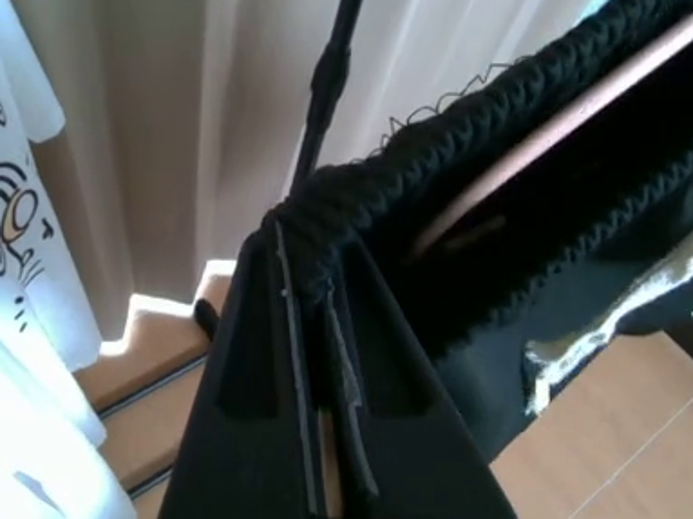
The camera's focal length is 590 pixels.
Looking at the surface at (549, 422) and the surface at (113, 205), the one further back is the surface at (549, 422).
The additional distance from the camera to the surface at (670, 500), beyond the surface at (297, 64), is 0.394 m.
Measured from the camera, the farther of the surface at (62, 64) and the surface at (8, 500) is the surface at (62, 64).
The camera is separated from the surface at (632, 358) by 1.452 m.
